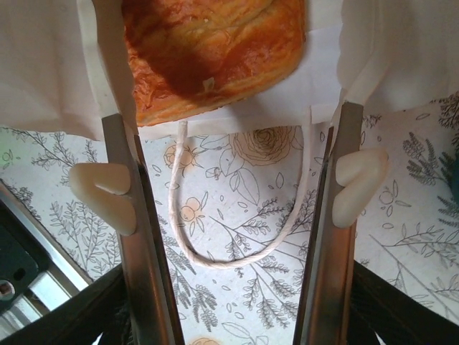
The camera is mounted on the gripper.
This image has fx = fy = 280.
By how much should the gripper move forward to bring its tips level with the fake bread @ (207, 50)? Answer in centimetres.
8.9 centimetres
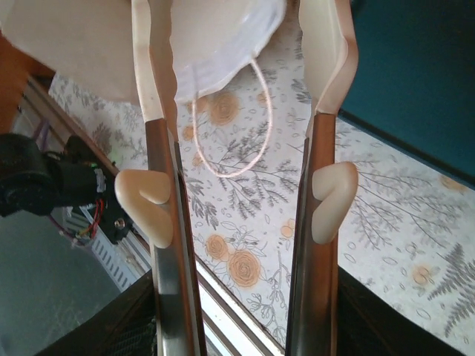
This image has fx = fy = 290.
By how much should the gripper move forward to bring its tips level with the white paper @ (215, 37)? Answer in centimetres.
27.2 centimetres
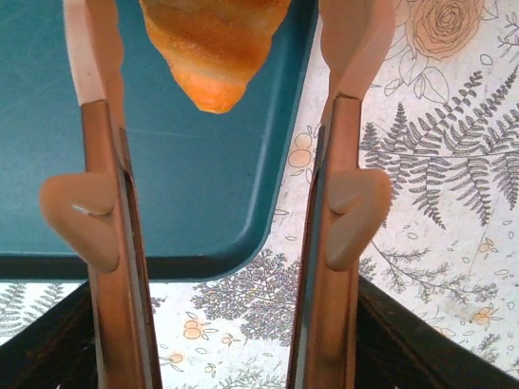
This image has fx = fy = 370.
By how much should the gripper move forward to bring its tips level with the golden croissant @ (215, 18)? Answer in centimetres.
5.6 centimetres
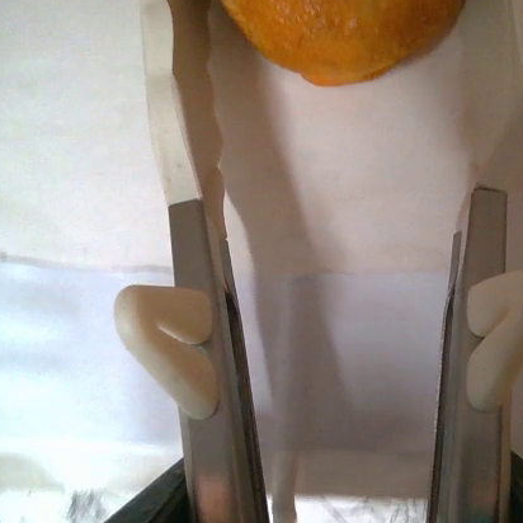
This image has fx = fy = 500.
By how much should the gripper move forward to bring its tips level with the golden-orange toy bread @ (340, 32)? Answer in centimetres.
9.2 centimetres
